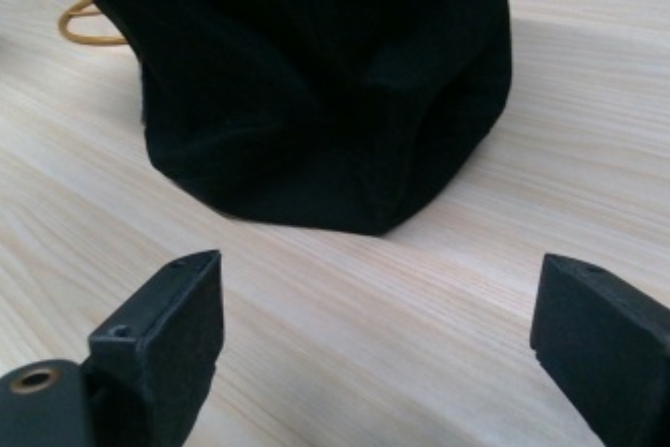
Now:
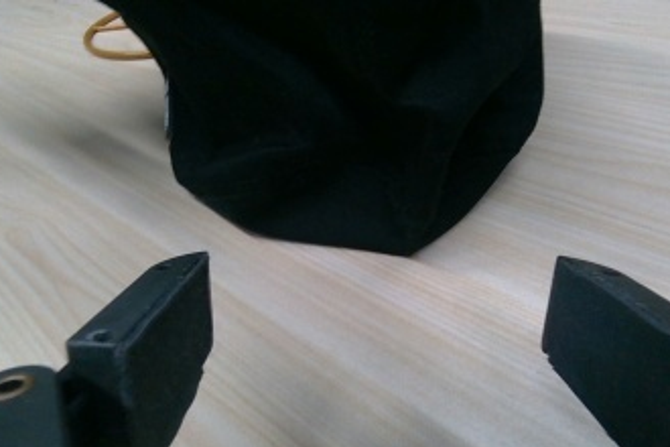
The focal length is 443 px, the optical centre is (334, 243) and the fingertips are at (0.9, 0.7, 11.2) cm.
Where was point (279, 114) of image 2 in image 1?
[249, 95]
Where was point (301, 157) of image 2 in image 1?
[272, 138]
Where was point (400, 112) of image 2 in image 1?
[366, 91]
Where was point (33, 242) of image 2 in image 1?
[7, 227]
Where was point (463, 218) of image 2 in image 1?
[434, 199]
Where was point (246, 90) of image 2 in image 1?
[217, 71]
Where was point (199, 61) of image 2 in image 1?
[171, 42]
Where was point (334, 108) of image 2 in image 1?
[303, 88]
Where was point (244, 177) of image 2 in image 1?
[217, 159]
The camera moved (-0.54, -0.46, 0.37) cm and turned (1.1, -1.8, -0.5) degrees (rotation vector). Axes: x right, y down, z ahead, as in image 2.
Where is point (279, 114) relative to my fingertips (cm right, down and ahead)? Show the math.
Same point in image 1: (249, 95)
Lens distortion: small
Without the rotation = (249, 95) rotated by (-1.1, 1.8, 0.5) degrees = (265, 105)
Disparity in x = 265 - 279 = -14 px
Pixels from centre = 265 - 334 = -69 px
Depth = (focal length * move right - pixels from centre * move ahead) / disparity = (443 * (-0.54) - (-69) * 0.37) / (-14) = (-239.22 - (-25.53)) / (-14) = -213.69 / (-14) = 15.3 cm
Right of the camera = (x - centre x) * depth / focal length = (279 - 334) * 15.3 / 443 = -1.9 cm
Down from the camera = (y - centre y) * depth / focal length = (114 - 243) * 15.3 / 443 = -4.5 cm
Offset = (right, down, depth) - fingertips = (-1.9, -4.5, 15.3) - (0.9, 0.7, 11.2) = (-2.8, -5.2, 4.1) cm
Would closing now pinch that exact spot? no
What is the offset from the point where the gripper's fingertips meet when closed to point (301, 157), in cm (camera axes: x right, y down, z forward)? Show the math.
Same point in image 1: (272, 138)
Lens distortion: small
Without the rotation = (272, 138) rotated by (-1.1, 1.8, 0.5) degrees = (287, 147)
Disparity in x = 287 - 301 = -14 px
Pixels from centre = 287 - 334 = -47 px
Depth = (focal length * move right - pixels from centre * move ahead) / disparity = (443 * (-0.54) - (-47) * 0.37) / (-14) = (-239.22 - (-17.39)) / (-14) = -221.83 / (-14) = 15.8 cm
Right of the camera = (x - centre x) * depth / focal length = (301 - 334) * 15.8 / 443 = -1.2 cm
Down from the camera = (y - centre y) * depth / focal length = (157 - 243) * 15.8 / 443 = -3.1 cm
Offset = (right, down, depth) - fingertips = (-1.2, -3.1, 15.8) - (0.9, 0.7, 11.2) = (-2.1, -3.8, 4.6) cm
Would closing now pinch that exact spot? no
